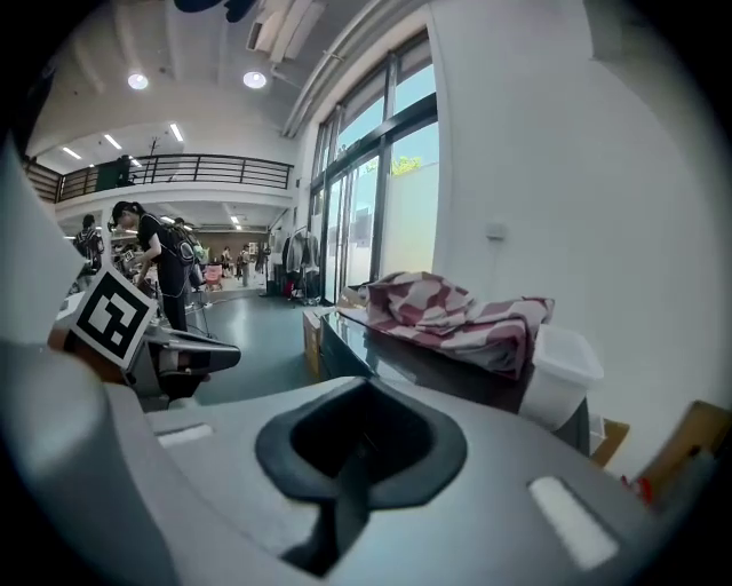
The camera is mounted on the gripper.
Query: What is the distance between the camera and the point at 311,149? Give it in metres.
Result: 3.42
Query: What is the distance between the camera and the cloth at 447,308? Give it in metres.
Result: 0.40
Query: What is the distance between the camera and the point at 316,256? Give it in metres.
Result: 3.26
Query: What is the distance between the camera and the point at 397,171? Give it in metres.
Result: 1.66
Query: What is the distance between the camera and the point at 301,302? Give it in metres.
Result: 3.40
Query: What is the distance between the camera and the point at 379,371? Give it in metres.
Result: 0.25
